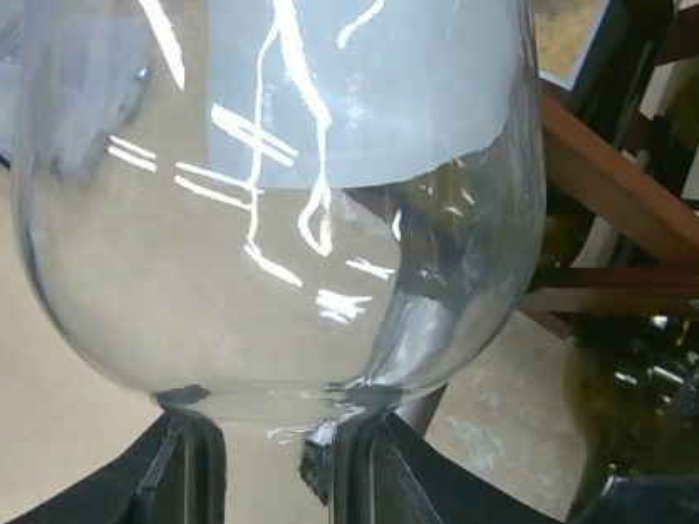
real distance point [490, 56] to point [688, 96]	24.2 cm
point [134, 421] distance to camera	42.6 cm
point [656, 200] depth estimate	21.2 cm
